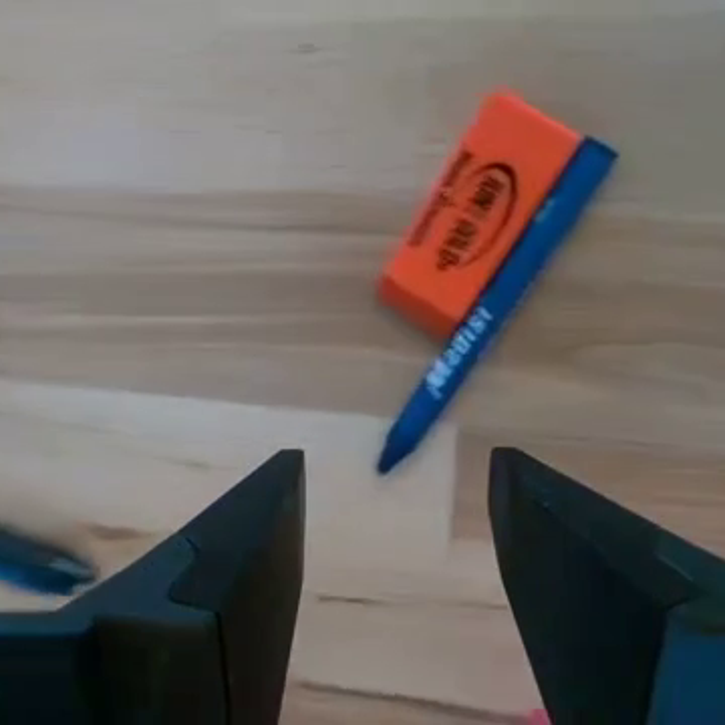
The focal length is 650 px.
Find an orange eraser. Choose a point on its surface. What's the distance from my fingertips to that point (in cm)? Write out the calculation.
Where the fingertips would meet: at (407, 475), depth ≈ 10.9 cm
Orange eraser: at (478, 208), depth ≈ 13.2 cm
Ahead = object depth − fingertip depth = 13.2 − 10.9 = 2.3 cm
Right of the fingertips ≈ 1.7 cm
Down from the fingertips ≈ -5.0 cm
Straight-line distance = √(ahead² + right² + down²) = √(2.3² + 1.7² + (-5.0)²) = 5.8 cm
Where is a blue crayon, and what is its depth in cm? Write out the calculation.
Pixel: (496, 303)
Edges: (382, 471), (604, 145)
Apparent size = √((604 − 382)² + (471 − 145)²) = 394 px
Physical size ≈ 8.7 cm
Distance = focal length × physical size ÷ apparent size = 650 × 8.7 ÷ 394 = 14.4 cm
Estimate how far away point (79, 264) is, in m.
0.164
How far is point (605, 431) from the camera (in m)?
0.147
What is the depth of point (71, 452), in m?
0.185
